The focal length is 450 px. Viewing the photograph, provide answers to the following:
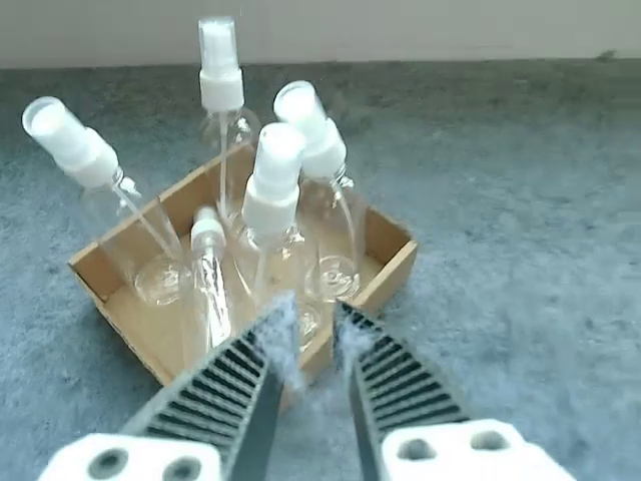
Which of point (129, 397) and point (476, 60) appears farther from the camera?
point (476, 60)

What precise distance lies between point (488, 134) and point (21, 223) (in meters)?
0.377

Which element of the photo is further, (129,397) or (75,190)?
(75,190)

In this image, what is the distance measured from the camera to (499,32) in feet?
1.389

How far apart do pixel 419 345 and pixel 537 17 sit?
328 millimetres

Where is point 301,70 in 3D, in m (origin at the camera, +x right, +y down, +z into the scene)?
(-0.017, -0.163, 0.437)

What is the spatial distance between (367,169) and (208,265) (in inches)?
5.69

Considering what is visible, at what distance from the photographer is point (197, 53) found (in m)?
0.466

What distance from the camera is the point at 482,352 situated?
0.870ft

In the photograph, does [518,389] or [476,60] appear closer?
[518,389]

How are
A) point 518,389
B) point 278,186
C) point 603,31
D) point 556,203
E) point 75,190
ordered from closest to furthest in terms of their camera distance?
point 278,186 < point 518,389 < point 556,203 < point 75,190 < point 603,31

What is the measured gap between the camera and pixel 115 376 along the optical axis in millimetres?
277

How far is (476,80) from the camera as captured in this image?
1.329 feet

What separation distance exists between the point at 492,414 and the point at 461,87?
27.9 centimetres

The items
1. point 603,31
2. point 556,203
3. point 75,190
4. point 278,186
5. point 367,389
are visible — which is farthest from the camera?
point 603,31

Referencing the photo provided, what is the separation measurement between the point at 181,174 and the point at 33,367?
0.566ft

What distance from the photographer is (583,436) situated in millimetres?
235

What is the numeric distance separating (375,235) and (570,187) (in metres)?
0.149

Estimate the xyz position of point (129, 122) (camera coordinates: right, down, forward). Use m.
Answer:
(-0.174, -0.107, 0.417)

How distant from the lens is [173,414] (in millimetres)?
87

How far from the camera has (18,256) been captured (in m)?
0.338

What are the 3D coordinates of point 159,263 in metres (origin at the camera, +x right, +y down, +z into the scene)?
(-0.104, 0.015, 0.294)

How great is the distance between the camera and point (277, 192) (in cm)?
19.2
